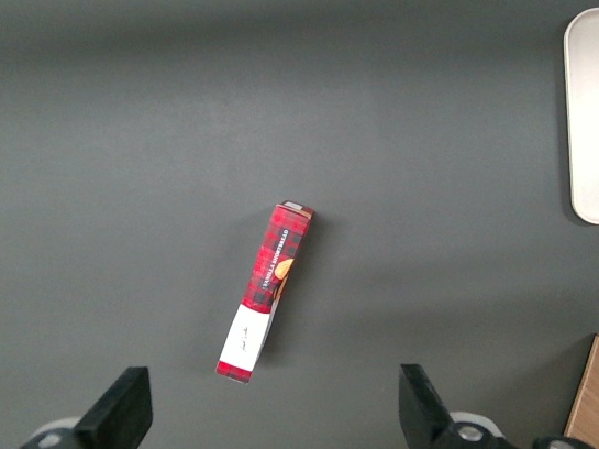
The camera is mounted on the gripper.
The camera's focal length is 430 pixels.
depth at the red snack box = 48.3 centimeters.
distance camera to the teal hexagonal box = Not in frame.
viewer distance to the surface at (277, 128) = 54.8 centimeters.
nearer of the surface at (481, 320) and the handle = No handle in view.
